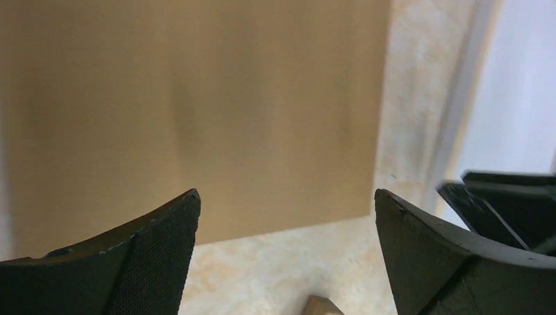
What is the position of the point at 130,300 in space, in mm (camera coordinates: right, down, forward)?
(-41, 40, 83)

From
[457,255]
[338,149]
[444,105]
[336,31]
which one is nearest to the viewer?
[457,255]

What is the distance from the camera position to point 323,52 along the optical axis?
26.8cm

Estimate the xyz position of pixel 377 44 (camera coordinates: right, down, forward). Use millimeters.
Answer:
(99, -112, 293)

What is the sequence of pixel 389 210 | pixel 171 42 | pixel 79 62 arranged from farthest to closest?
pixel 171 42 → pixel 79 62 → pixel 389 210

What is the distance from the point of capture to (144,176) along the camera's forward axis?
0.719 feet

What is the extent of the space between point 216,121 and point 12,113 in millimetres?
122

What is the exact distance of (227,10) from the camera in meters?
0.224

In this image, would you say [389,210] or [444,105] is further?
[444,105]

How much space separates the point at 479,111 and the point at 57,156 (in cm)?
46.8

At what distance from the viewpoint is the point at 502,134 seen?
0.434m

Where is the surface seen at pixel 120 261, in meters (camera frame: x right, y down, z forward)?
(-0.041, 0.027, 0.078)

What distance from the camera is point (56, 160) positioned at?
19.4cm

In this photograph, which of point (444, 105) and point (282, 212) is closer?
point (282, 212)

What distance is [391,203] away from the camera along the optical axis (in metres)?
0.124

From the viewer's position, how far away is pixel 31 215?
0.634 feet

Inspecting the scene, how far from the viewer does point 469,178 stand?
311 millimetres

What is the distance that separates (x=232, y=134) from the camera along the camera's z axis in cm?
24.4

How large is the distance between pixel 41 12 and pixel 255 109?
0.479ft

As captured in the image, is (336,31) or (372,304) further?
(372,304)

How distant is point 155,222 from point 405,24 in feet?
1.037

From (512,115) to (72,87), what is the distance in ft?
1.784

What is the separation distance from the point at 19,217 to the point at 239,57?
7.15 inches
